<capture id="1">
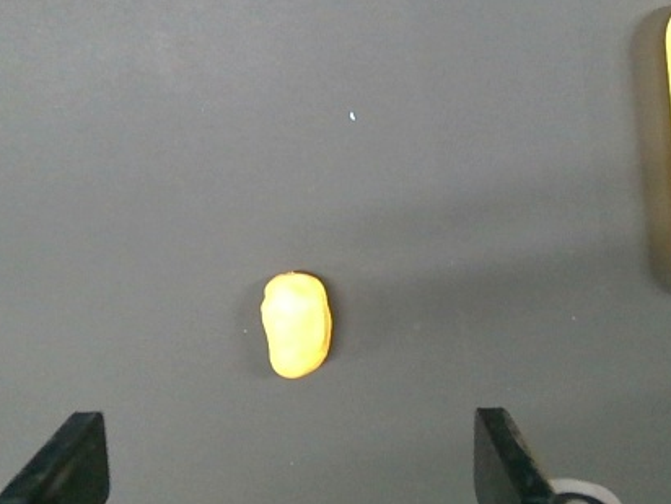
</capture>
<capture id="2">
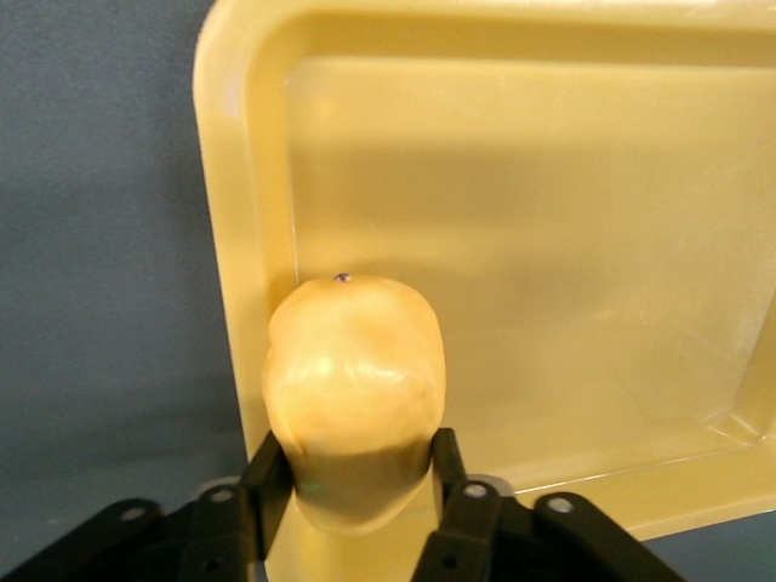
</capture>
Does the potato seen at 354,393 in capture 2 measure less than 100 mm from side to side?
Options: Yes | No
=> Yes
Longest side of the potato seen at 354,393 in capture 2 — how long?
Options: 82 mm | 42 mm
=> 82 mm
